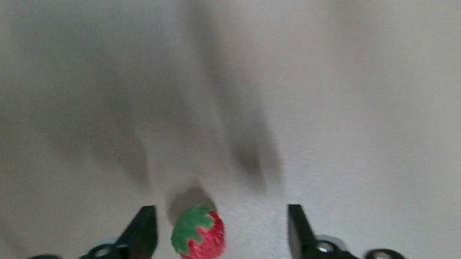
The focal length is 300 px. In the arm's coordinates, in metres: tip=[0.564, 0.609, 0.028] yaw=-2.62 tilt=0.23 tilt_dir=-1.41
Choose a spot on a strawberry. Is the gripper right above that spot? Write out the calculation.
Strawberry: at (198, 232)
Spot straight below the gripper: (221, 207)
Gap right in the image ≈ -0.014 m
Gap up in the image ≈ -0.009 m
Image right, in the arm's axes = (cos(yaw), sin(yaw)) = (cos(-2.62), sin(-2.62)) = (-0.867, -0.498)
Image up, in the arm's axes = (-sin(yaw), cos(yaw)) = (0.498, -0.867)
Move = gap right × image right + gap up × image up = -0.014 × (-0.867, -0.498) + (-0.009) × (0.498, -0.867) = (0.008, 0.015) m
Target = tip + move = (0.564, 0.609) + (0.008, 0.015) = (0.572, 0.624) m
Length of the move = √(0.008² + 0.015²) = 0.017 m
Lined up (within 0.02 m)? 0.017 < 0.02, so yes
